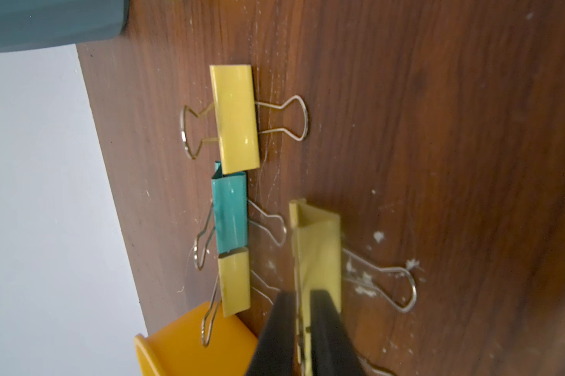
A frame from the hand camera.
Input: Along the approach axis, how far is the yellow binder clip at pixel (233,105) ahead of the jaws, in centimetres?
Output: Approx. 6.8 centimetres.
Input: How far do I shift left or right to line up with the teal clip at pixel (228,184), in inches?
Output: 1.5 inches left.
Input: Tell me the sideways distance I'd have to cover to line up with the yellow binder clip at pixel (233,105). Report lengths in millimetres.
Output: 29 millimetres left.
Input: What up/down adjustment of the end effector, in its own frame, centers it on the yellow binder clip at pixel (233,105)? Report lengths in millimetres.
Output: 51 millimetres up.
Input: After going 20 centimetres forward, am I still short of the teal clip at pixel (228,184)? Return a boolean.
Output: False
